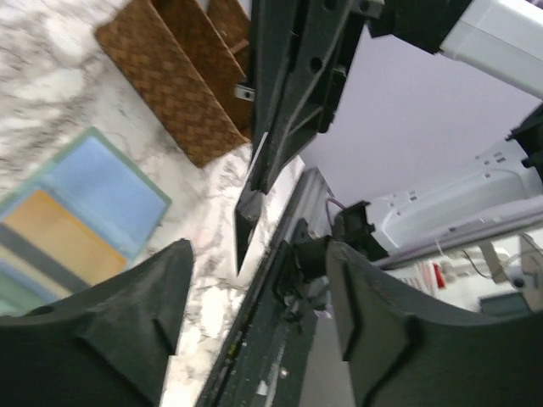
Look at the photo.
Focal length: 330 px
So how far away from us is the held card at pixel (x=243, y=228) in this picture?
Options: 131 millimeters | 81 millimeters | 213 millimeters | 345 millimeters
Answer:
213 millimeters
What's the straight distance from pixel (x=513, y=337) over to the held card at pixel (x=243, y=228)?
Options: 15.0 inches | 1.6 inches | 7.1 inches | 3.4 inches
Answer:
7.1 inches
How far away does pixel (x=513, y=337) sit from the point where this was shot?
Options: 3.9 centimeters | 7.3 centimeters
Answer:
3.9 centimeters
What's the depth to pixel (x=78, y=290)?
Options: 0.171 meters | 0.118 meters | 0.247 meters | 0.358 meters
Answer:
0.247 meters
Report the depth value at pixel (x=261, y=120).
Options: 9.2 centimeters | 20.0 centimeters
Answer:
20.0 centimeters
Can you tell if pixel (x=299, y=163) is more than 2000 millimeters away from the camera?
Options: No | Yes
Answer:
No
